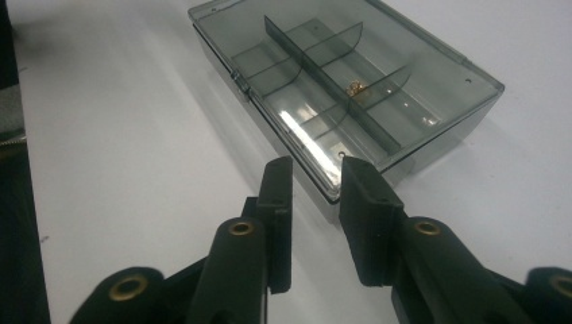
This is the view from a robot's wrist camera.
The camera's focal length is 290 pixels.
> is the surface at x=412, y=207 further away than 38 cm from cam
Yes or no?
No
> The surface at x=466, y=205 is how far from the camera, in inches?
7.1 in
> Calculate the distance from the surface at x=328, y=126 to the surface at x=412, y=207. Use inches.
3.1 in
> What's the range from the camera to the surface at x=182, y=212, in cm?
19.3 cm
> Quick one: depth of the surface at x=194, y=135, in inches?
8.9 in
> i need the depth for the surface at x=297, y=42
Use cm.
26.8 cm
